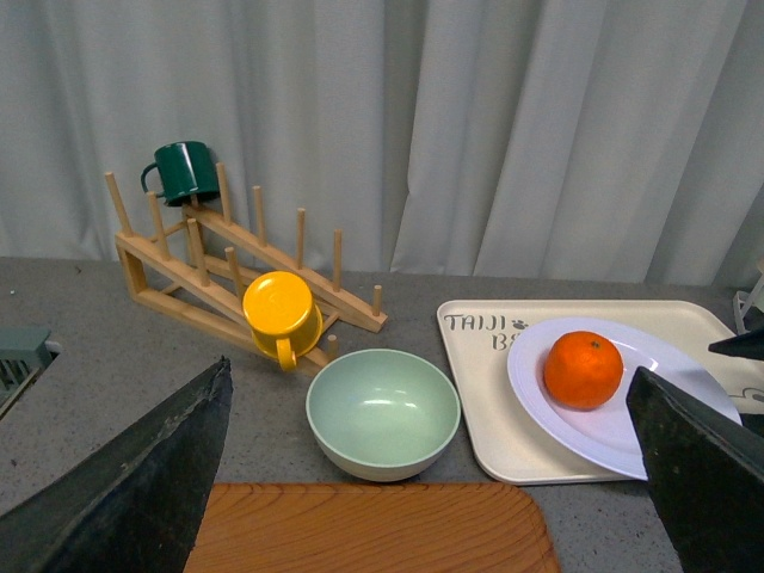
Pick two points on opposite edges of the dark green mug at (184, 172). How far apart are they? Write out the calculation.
Actual span ≈ 10.2 cm
Endpoints: (141, 180), (215, 168)
Span in pixels = √((215 - 141)² + (180 - 168)²) = 75 px
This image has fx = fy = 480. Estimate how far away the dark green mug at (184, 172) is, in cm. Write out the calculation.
Distance from the camera = focal length · actual span / span in pixels = 480 · 10.2 / 75 = 65.3 cm
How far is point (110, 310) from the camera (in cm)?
60.6
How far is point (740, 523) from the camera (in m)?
0.072
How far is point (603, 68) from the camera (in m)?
0.569
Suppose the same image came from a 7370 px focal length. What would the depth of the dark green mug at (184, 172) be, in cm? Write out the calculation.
Distance from the camera = focal length · actual span / span in pixels = 7370 · 10.2 / 75 = 1002.3 cm
